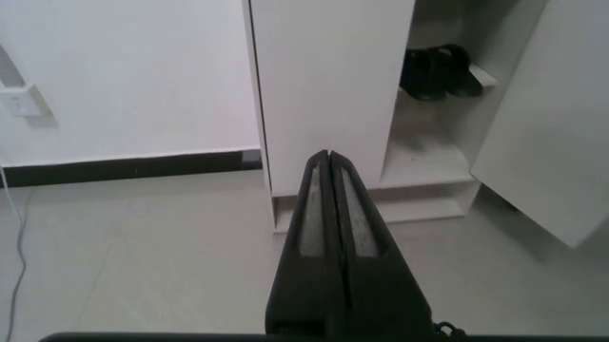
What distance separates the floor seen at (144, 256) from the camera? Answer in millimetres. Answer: about 633 mm
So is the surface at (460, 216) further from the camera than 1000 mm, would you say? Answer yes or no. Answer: no
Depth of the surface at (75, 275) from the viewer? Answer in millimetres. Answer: about 605 mm
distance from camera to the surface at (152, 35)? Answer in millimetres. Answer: about 594 mm
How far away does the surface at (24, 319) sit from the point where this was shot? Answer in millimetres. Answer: about 545 mm
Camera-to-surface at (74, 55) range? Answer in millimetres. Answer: about 601 mm
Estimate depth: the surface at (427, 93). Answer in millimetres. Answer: about 485 mm
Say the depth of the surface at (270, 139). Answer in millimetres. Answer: about 489 mm
